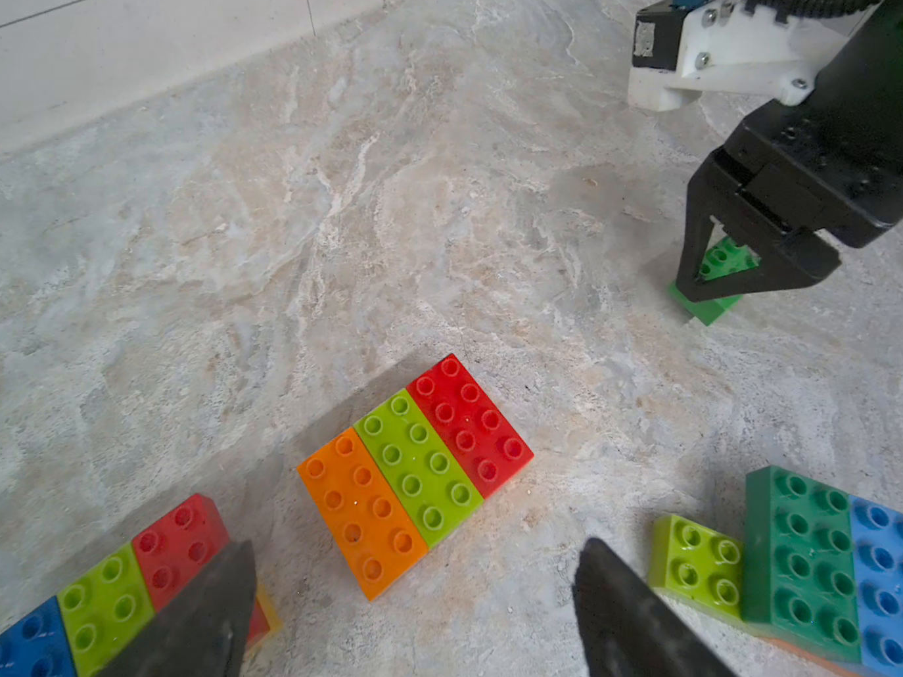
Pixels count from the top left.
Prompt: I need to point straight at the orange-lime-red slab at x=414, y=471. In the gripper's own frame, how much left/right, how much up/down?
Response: 0.1 cm left and 6.9 cm down

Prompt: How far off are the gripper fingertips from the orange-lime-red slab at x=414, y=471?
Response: 11.1 cm

